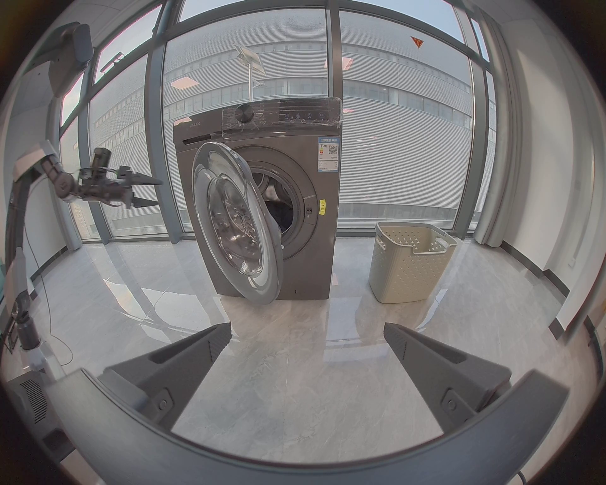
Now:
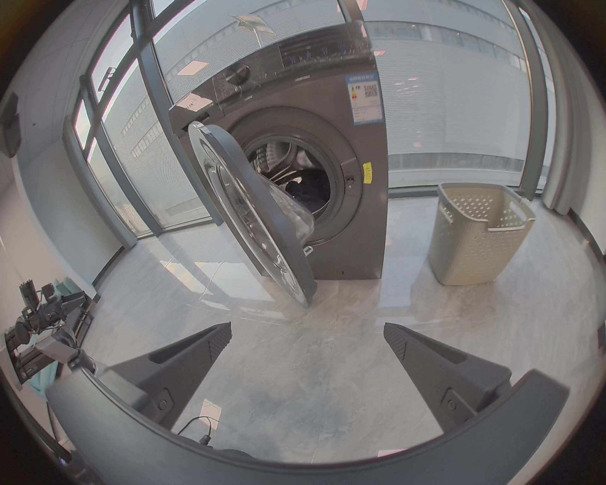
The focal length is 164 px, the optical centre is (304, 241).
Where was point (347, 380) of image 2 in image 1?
[304, 387]
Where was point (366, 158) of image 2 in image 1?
[322, 196]
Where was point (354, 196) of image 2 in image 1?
[310, 224]
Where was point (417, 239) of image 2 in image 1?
[359, 269]
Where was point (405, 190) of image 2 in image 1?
[351, 230]
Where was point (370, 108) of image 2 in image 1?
[331, 161]
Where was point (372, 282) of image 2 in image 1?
[321, 302]
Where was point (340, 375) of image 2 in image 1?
[297, 383]
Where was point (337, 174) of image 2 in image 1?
[300, 205]
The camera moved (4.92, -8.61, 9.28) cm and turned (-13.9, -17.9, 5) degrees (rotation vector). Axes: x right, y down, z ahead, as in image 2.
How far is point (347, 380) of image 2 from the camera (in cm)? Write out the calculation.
Same point in image 1: (304, 387)
Lens distortion: too large to triangulate
Depth: about 42.5 cm
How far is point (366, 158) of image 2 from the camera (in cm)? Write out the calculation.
Same point in image 1: (322, 196)
Lens distortion: too large to triangulate
Depth: about 35.6 cm
